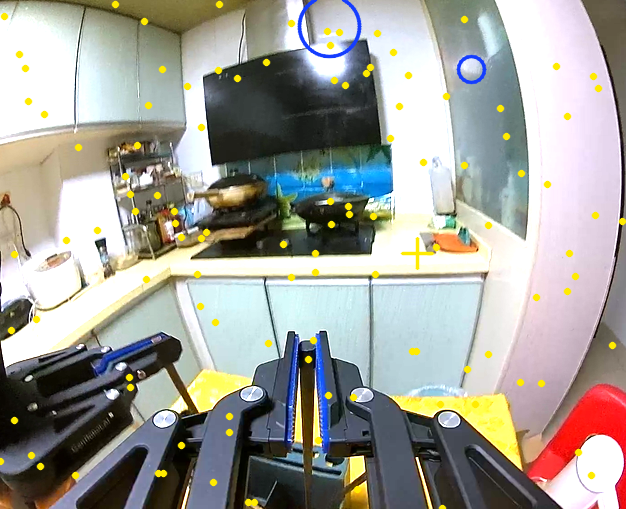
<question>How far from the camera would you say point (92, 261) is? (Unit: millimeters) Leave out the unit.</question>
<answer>983</answer>
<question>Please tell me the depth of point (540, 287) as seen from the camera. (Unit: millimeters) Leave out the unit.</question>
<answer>481</answer>
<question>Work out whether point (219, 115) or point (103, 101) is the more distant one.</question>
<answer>point (219, 115)</answer>
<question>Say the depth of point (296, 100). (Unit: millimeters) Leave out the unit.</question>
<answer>1131</answer>
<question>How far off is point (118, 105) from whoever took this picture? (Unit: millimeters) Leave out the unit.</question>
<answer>916</answer>
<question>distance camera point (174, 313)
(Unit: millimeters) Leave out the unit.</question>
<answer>1080</answer>
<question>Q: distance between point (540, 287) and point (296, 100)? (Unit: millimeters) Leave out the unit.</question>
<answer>1167</answer>
